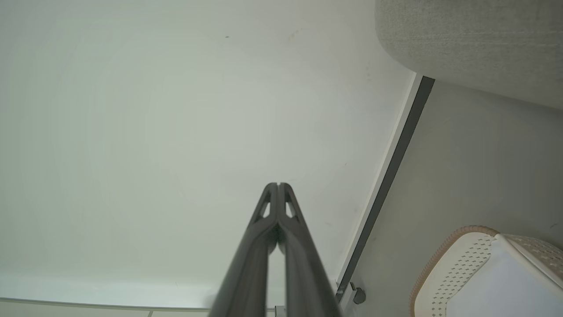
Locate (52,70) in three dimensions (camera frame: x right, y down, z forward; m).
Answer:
(-0.598, -0.277, 0.529)

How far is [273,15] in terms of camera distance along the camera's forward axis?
0.51m

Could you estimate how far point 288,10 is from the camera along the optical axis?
1.658 ft

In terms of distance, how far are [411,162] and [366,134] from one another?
7.19 inches

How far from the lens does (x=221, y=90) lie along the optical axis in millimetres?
590

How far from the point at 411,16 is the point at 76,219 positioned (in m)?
1.13

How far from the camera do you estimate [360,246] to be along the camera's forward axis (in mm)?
952

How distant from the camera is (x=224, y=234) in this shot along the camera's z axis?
878 mm

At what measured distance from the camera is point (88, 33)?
496mm

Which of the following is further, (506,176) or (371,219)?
(371,219)

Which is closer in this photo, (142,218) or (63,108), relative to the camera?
(63,108)

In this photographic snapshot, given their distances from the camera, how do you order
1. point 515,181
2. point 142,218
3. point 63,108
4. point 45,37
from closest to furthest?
point 515,181, point 45,37, point 63,108, point 142,218

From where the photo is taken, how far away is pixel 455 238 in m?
0.38

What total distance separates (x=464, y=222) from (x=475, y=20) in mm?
505

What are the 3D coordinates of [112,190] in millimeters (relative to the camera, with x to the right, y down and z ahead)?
(-580, 49, 731)

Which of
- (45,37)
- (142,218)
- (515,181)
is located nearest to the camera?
(515,181)

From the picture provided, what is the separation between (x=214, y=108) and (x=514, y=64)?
1.970 ft

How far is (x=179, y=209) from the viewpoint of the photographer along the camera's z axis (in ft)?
2.61

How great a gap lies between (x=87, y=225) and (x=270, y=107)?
83.1 cm

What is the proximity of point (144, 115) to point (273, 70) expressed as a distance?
1.275 feet

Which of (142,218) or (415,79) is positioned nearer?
(415,79)

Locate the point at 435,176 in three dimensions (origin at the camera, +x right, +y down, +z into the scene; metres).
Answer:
(0.445, 0.001, 0.609)

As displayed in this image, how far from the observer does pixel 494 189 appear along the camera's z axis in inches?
17.57
